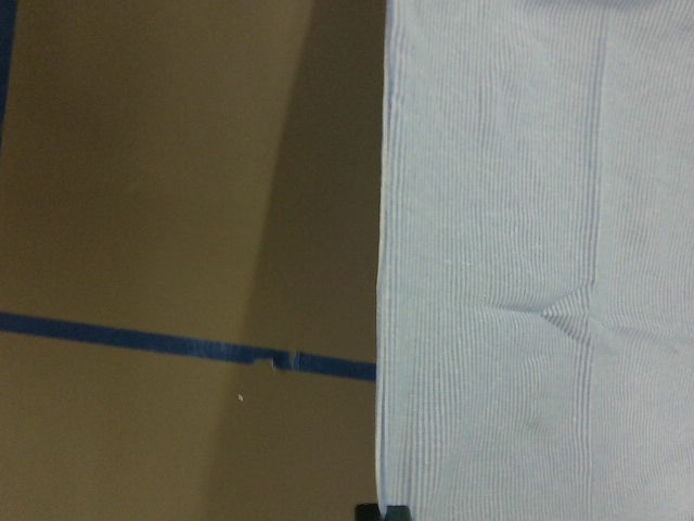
The surface at (323, 491) is how far from the camera?
Answer:
26.6 cm
quick q: the surface at (92, 428) under 10 cm from the cam? Yes or no?
Answer:
No
Is the surface at (252, 198) less than 18 cm out from the lens? Yes or no?
Answer:
No
From the viewpoint of this shot, is the surface at (656, 86) under 40 cm away? Yes or no?
Answer:
Yes
